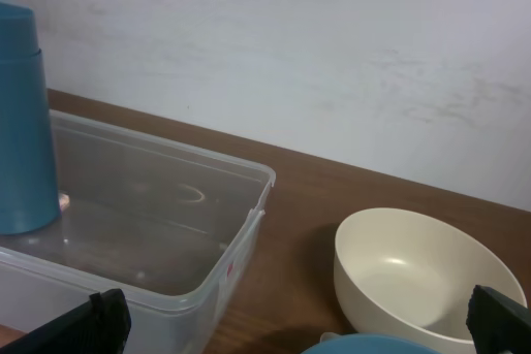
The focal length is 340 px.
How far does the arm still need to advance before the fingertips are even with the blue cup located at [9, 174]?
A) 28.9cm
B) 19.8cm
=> B
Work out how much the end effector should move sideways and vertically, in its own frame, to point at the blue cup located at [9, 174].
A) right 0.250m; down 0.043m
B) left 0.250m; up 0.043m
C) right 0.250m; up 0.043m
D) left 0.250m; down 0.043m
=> D
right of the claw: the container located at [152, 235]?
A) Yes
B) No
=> B
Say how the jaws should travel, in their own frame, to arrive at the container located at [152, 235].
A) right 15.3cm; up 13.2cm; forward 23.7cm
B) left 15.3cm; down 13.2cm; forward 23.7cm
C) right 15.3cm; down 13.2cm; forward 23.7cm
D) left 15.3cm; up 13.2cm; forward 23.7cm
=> B
